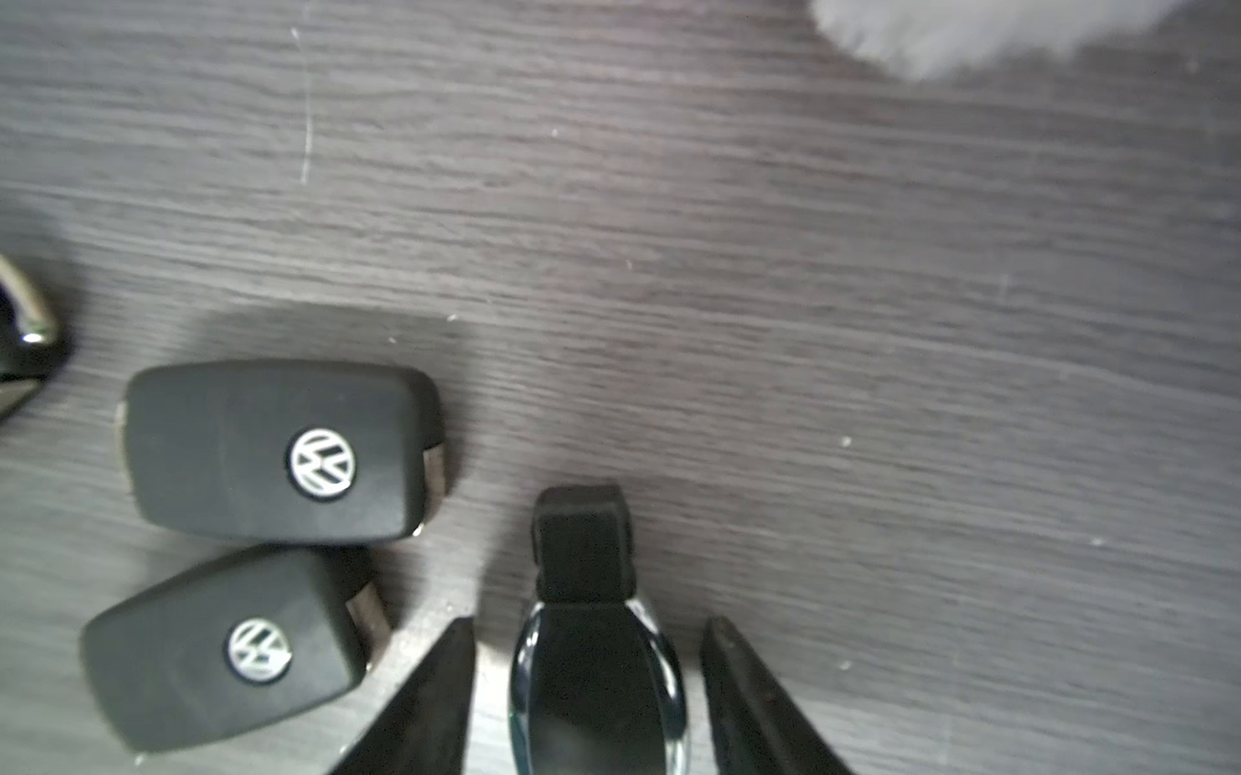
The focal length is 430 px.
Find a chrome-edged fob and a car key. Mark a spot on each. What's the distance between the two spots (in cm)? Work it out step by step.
Chrome-edged fob: pixel (596, 690), depth ~ 7.8 cm
Car key: pixel (269, 450), depth ~ 8.4 cm
Offset across the image ~ 7.5 cm
Depth offset = 8.4 - 7.8 = 0.6 cm
Straight-line distance = sqrt(offset across the image**2 + depth offset**2) = sqrt(7.5**2 + 0.6**2) = 7.5 cm
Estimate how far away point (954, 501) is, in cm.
9.0
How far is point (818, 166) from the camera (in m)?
0.09
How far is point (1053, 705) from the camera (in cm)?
9.2
